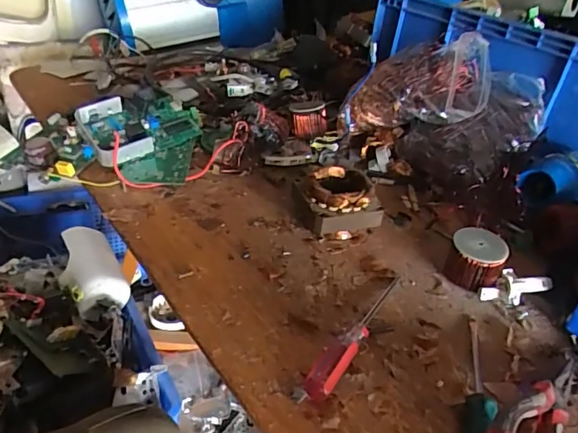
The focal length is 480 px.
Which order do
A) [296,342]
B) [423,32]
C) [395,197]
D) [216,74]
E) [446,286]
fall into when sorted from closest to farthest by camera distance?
[296,342], [446,286], [395,197], [423,32], [216,74]

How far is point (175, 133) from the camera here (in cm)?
64.7

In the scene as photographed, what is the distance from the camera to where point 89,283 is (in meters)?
0.835

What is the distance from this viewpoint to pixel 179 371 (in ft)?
4.010

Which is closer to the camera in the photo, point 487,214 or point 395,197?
point 487,214

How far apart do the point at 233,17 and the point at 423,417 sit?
1134mm

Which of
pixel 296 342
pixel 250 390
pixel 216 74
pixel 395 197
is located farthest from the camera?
pixel 216 74

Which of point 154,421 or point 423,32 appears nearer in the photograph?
point 154,421

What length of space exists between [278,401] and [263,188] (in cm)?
29.9

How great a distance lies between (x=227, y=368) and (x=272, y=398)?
44 mm

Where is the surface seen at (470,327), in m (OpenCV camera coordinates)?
(0.166, 0.102, 0.442)

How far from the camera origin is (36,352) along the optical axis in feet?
2.268

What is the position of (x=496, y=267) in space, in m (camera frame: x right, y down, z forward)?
(0.199, 0.049, 0.462)

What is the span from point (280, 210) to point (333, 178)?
0.239 feet

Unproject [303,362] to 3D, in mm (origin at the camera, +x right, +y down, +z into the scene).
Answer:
(12, 118, 390)

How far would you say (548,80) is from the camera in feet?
2.180

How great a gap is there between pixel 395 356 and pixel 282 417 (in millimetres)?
111

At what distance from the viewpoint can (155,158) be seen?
0.619 m

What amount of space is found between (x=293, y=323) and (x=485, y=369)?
165 mm

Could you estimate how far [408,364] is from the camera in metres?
0.400

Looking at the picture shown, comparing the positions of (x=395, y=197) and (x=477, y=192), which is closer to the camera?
(x=477, y=192)

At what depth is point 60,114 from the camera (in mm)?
693

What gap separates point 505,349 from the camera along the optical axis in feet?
1.377
